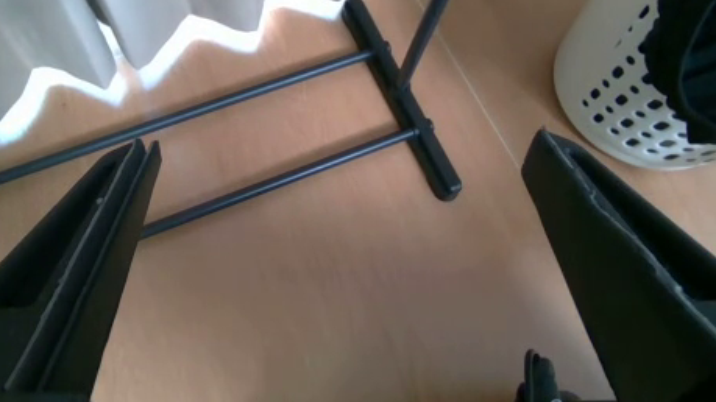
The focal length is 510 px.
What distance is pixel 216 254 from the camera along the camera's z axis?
0.764m

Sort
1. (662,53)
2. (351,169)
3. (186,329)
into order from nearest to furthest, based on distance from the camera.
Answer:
(662,53) → (186,329) → (351,169)

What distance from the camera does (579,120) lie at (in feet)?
2.956

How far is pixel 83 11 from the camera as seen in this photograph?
636 mm

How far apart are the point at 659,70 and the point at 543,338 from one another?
1.358 feet

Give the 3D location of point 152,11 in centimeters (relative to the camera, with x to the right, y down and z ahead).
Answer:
(-31.3, -28.8, 73.2)

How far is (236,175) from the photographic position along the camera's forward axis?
0.807 m

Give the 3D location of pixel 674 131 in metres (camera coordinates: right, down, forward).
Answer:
(0.452, -0.102, 0.779)

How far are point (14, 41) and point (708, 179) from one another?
1146mm

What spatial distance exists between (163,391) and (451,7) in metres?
0.833

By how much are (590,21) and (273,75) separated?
20.18 inches

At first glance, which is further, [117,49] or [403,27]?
[403,27]

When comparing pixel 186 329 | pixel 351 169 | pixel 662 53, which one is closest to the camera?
pixel 662 53

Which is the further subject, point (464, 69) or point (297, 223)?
point (464, 69)

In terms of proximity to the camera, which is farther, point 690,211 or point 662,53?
point 690,211

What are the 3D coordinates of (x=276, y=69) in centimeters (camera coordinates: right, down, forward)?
(-14.6, -23.5, 88.7)

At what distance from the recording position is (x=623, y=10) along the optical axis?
0.716 meters

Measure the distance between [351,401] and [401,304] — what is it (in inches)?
6.10

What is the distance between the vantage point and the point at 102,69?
2.475ft

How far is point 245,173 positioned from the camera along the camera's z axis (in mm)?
811

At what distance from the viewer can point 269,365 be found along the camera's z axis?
727 millimetres

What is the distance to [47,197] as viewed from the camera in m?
0.746

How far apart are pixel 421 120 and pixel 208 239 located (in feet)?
1.291
